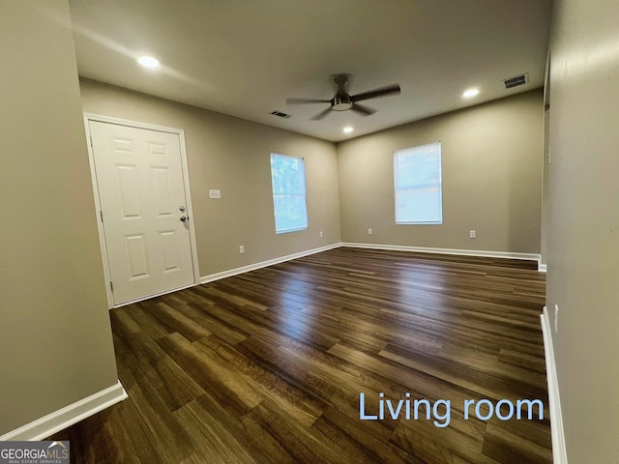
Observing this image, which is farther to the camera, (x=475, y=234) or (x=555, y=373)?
(x=475, y=234)

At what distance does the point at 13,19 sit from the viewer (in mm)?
1080

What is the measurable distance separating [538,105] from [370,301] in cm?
362

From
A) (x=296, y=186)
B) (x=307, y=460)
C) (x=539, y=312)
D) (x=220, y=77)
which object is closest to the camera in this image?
(x=307, y=460)

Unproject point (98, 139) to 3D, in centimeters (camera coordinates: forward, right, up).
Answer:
(262, -225, 98)

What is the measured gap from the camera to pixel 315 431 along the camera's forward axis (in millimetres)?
1094

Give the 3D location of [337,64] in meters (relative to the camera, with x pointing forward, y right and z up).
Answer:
(2.52, 0.28, 1.71)

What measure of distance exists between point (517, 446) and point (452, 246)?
3813 millimetres

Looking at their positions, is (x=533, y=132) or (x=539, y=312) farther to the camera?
(x=533, y=132)

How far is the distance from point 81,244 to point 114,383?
0.80 meters

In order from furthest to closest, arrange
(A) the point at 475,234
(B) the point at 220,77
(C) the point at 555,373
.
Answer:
(A) the point at 475,234 → (B) the point at 220,77 → (C) the point at 555,373

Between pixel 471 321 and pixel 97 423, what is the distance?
246 centimetres

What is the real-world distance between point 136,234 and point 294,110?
8.73 feet

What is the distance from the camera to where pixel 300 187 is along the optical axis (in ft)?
16.4

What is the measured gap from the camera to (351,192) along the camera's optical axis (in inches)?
219

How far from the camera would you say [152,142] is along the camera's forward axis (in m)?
3.00

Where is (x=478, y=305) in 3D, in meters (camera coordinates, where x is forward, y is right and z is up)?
(2.22, 1.52, -0.67)

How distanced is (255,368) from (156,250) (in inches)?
89.7

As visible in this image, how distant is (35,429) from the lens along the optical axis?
3.80ft

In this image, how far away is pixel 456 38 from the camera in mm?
2213

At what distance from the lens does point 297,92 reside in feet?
10.1

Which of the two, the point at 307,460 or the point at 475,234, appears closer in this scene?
the point at 307,460

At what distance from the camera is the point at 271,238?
14.5ft
